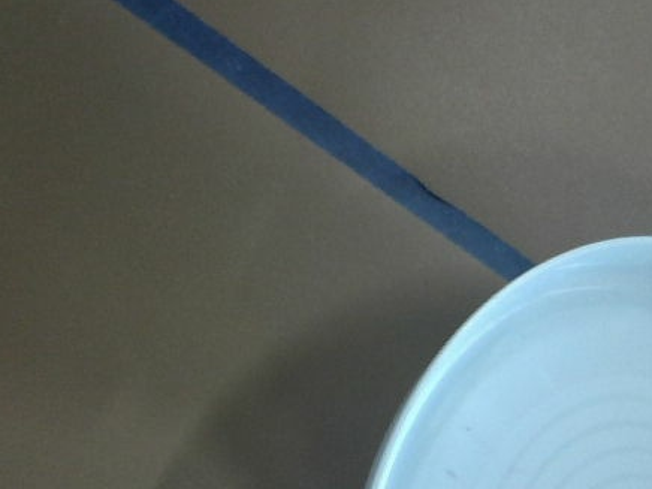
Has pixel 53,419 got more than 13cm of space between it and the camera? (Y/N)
Y

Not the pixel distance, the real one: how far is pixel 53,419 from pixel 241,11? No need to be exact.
~12cm

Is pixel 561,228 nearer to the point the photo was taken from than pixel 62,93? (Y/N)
N

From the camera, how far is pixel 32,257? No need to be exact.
~18cm

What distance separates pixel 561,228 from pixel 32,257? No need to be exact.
~16cm

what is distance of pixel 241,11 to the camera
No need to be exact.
~19cm

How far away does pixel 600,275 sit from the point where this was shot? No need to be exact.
~20cm

